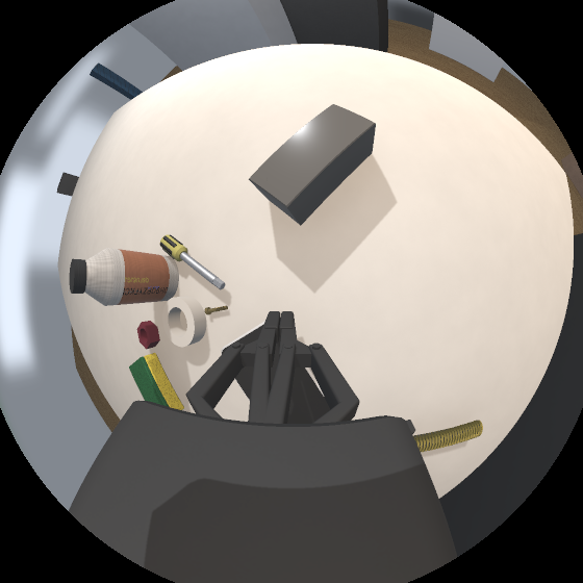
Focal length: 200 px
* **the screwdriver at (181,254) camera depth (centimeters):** 18.1
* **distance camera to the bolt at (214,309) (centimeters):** 17.9
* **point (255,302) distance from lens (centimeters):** 17.3
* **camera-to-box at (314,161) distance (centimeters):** 11.3
